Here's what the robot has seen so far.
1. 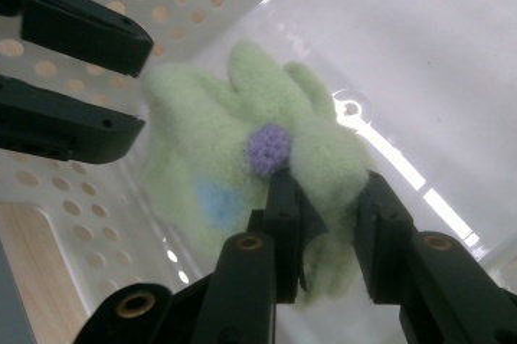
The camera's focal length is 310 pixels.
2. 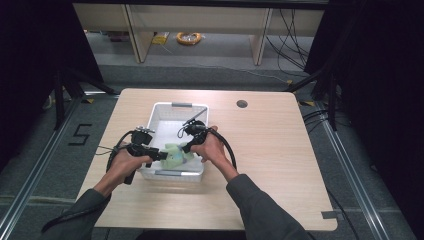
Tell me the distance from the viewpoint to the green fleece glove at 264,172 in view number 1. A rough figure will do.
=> around 9 centimeters
